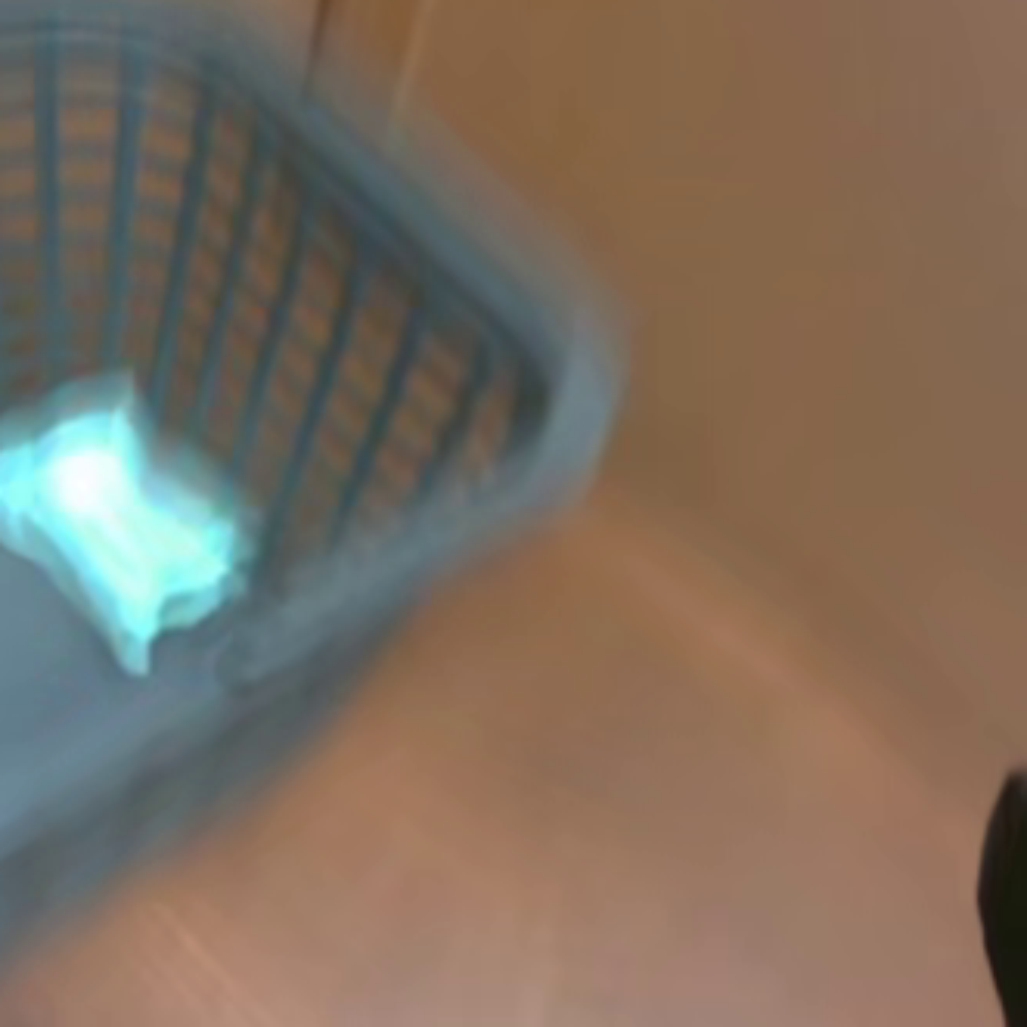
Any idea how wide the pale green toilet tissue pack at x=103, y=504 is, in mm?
91
